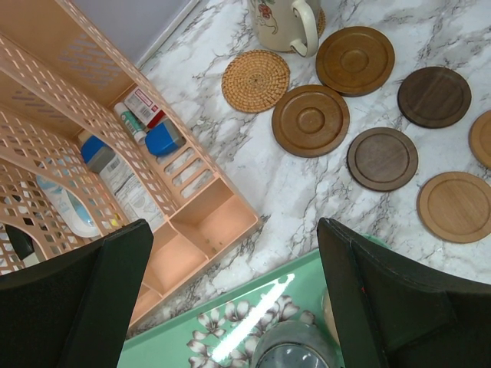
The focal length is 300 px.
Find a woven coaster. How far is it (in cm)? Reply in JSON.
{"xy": [256, 77], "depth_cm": 46.7}
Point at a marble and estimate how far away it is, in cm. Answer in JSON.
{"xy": [294, 191], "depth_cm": 42.3}
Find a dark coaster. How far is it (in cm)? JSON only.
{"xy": [433, 96], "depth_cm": 40.2}
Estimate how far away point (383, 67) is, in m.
0.424
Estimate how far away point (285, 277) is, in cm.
39.8
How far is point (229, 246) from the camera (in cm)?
39.0
